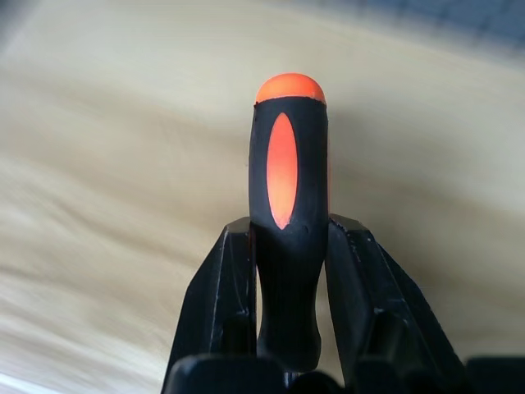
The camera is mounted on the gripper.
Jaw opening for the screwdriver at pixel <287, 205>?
22 mm.
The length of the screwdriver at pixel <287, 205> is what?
89 mm.
